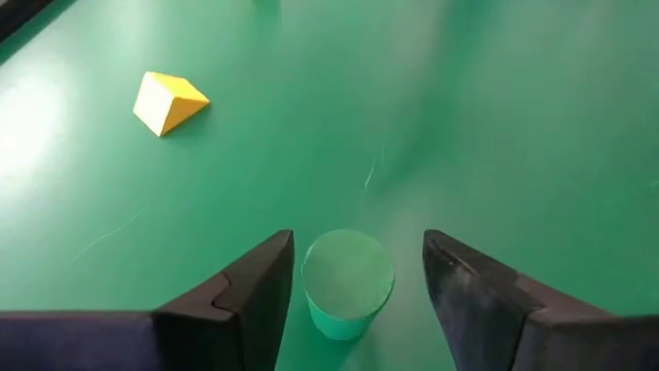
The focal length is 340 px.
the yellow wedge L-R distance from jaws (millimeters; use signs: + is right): -108
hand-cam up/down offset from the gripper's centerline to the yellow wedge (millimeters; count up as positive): 36
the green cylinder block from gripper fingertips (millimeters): 13
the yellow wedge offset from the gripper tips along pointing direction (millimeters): 108
